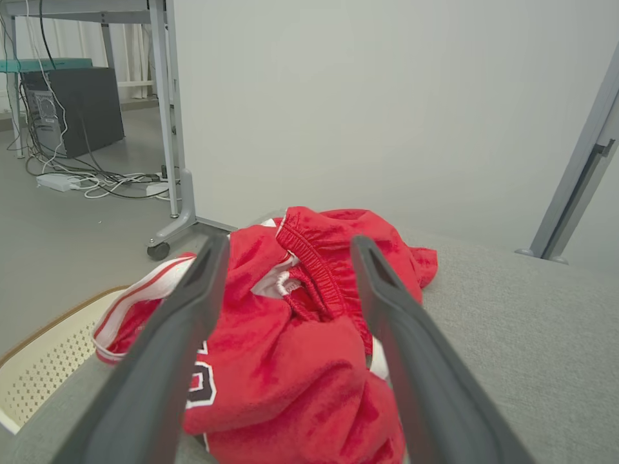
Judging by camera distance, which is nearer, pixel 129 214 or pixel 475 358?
pixel 475 358

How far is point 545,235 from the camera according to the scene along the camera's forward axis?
0.702m

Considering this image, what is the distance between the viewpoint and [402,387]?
0.221 ft

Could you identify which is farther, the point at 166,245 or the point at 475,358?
the point at 166,245

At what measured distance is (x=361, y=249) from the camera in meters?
0.095

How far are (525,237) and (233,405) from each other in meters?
0.768

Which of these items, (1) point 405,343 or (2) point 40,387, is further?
(2) point 40,387

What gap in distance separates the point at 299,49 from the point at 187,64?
0.337 m

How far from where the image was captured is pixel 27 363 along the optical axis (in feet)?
1.723

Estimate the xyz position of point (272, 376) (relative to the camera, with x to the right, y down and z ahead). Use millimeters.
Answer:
(-21, 82, 179)

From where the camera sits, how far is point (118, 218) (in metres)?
1.164

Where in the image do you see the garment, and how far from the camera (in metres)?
(287, 348), 0.191 metres

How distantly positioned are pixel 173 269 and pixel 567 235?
2.629 feet

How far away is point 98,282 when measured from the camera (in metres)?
0.858

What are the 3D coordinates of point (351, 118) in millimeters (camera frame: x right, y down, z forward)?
(100, -270, 746)

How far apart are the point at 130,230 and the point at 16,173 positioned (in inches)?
38.84

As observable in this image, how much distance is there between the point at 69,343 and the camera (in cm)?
59.2

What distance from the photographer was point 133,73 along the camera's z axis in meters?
3.114
